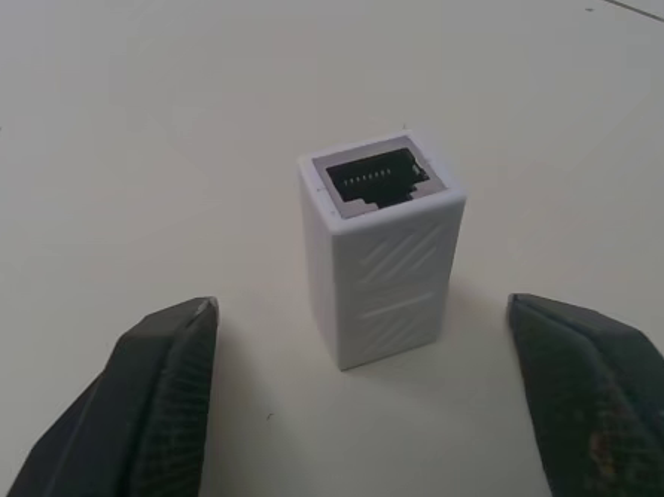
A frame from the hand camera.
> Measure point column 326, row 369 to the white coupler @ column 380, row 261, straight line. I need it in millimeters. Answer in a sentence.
My estimate is 25 mm.
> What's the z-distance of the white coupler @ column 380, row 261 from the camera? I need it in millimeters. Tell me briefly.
Around 87 mm.
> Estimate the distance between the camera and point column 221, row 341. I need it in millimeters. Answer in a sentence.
It's 105 mm away.
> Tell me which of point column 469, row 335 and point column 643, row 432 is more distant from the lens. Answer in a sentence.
I think point column 469, row 335.
